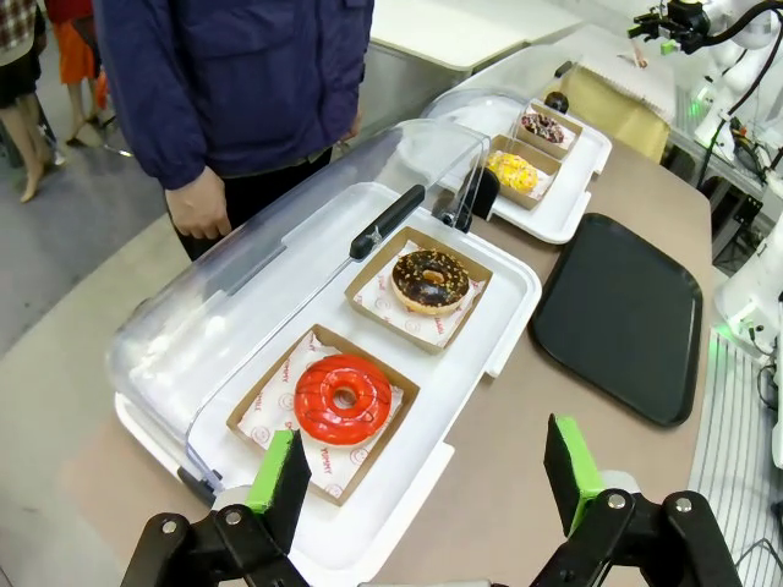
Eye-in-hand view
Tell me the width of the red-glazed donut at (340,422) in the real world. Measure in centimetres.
9.1 centimeters.
